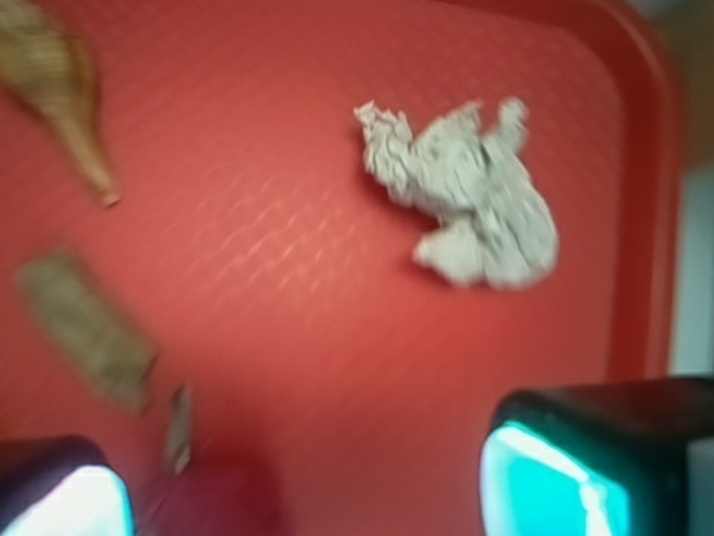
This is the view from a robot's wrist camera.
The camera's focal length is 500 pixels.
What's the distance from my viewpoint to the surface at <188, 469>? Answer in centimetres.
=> Looks like 17.2 centimetres.
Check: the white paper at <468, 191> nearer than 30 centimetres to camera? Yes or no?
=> Yes
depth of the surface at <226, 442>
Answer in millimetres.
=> Roughly 176 millimetres.
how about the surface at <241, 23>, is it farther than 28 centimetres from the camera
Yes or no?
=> No
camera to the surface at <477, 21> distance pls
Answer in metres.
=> Estimated at 0.212 metres.
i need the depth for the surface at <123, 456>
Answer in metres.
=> Depth: 0.168 metres.
